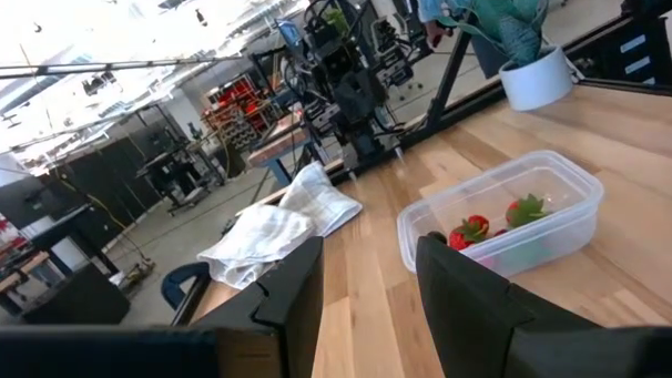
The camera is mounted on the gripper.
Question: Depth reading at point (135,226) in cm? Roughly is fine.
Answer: 455

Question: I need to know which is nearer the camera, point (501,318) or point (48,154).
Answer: point (501,318)

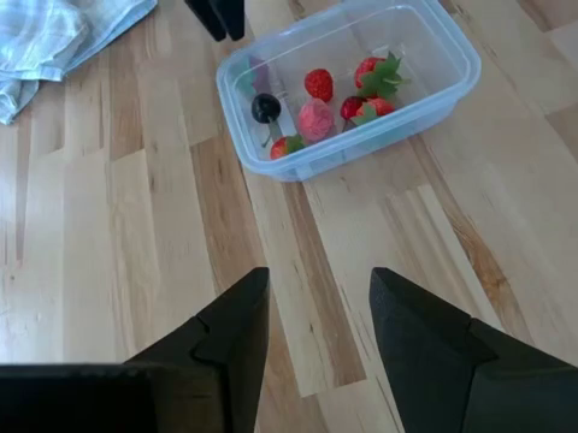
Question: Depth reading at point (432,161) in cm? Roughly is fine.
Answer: 28

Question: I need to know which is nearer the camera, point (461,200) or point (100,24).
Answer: point (461,200)

